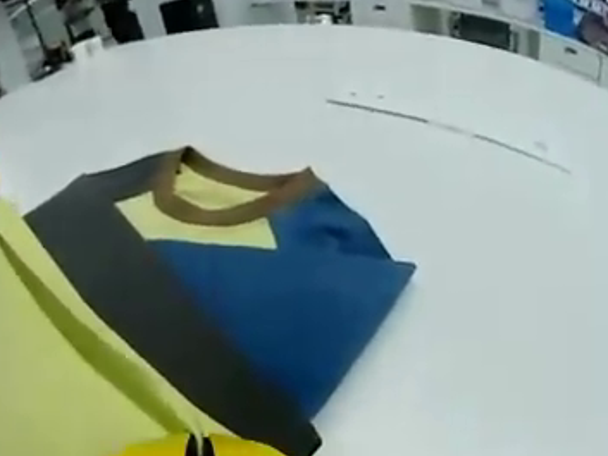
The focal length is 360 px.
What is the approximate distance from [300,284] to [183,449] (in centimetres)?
11.0

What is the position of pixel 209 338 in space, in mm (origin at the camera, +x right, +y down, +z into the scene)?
(-44, 52, 163)

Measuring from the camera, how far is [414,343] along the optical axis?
169mm

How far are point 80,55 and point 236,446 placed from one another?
1679 millimetres

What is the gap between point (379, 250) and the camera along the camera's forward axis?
8.20 inches

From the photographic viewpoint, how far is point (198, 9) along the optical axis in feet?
7.348

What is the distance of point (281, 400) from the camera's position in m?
0.134

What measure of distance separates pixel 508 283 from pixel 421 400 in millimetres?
97

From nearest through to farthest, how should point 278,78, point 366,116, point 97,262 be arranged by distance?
point 97,262 < point 366,116 < point 278,78

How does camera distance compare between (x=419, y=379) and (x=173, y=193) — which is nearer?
(x=419, y=379)

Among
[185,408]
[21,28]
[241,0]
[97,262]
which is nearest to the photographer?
[185,408]

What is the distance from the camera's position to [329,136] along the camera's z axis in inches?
13.54

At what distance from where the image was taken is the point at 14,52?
3991 mm

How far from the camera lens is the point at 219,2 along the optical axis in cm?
237.0

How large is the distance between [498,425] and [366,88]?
41.3 cm

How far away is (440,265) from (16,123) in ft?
2.883

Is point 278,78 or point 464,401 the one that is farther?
point 278,78

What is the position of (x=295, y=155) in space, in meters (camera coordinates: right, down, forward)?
(-0.006, -0.064, 0.320)

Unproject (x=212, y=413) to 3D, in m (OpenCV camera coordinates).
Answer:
(-0.034, 0.075, 0.130)

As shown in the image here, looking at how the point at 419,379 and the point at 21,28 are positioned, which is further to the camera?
the point at 21,28

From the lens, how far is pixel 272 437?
12.0cm

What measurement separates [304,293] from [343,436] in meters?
0.073

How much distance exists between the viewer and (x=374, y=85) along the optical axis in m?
0.461
